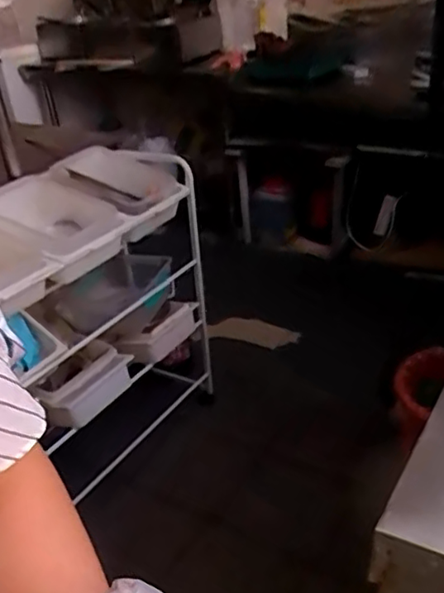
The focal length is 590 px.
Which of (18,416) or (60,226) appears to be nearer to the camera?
(18,416)

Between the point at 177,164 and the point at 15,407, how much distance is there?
4.520 ft

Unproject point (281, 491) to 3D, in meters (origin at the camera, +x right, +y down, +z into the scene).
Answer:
(0.173, 0.571, 1.620)

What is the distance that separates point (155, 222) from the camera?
153.0 cm

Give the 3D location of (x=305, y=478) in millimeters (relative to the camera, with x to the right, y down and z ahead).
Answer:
(243, 532, 1622)

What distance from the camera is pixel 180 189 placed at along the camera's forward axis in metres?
1.586

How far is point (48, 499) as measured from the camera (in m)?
0.331

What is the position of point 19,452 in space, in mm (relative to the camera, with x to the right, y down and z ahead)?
(-105, 82, 297)

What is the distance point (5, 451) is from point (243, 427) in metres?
1.584

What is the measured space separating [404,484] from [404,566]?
0.157 feet

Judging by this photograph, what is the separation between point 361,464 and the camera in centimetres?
155.7

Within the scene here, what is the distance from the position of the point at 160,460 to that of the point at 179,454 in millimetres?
68

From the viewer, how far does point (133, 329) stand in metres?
1.550

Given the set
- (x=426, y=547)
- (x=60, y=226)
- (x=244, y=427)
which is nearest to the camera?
(x=426, y=547)

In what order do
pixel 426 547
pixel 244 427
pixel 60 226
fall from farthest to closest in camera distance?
pixel 244 427 > pixel 60 226 > pixel 426 547

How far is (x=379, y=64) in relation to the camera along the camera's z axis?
2697 millimetres

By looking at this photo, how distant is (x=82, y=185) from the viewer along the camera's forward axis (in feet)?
4.840

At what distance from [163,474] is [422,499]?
1.574 meters

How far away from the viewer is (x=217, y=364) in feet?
6.894

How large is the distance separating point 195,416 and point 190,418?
0.75 inches

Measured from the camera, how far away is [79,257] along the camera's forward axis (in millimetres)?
1385

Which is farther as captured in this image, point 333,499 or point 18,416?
point 333,499
